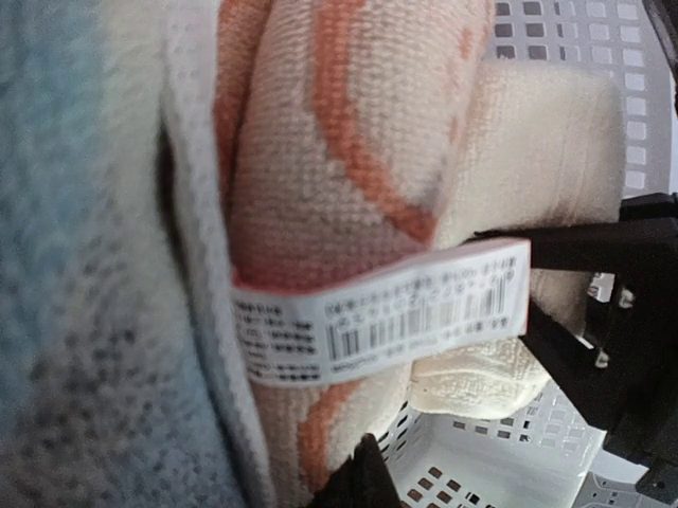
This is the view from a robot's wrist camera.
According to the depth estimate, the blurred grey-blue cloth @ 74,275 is 4 centimeters from the camera.
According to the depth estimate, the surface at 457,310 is 7 centimeters from the camera.
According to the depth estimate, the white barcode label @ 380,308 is 6 centimeters from the camera.
